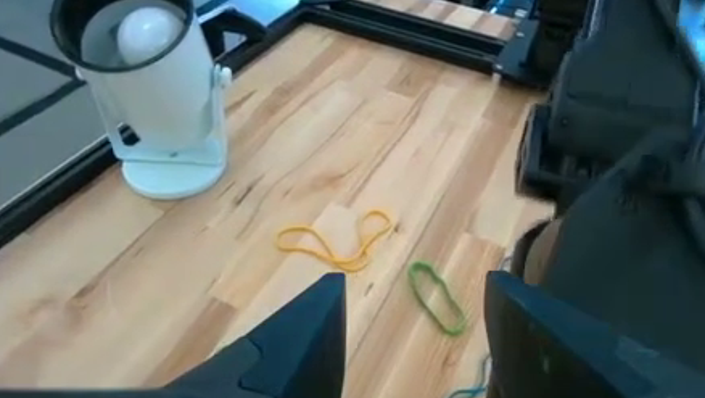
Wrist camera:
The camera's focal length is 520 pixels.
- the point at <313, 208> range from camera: 20.6 inches
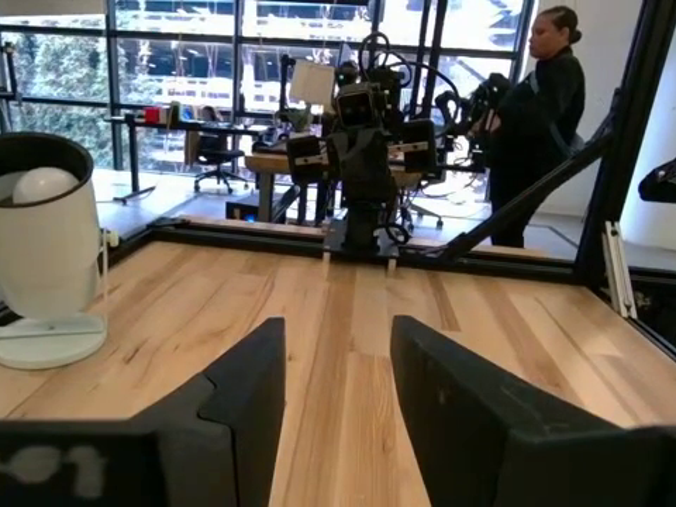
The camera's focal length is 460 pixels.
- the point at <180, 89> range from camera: 154.4 inches
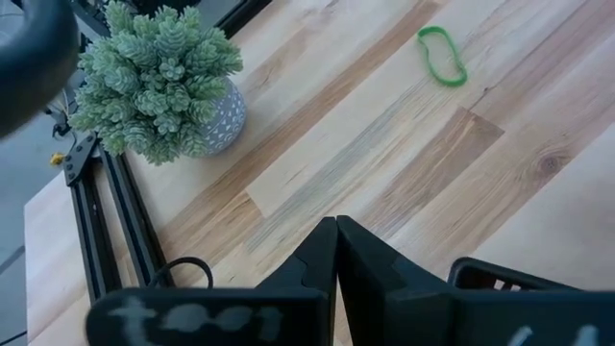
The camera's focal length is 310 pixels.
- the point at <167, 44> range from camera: 9.4 inches
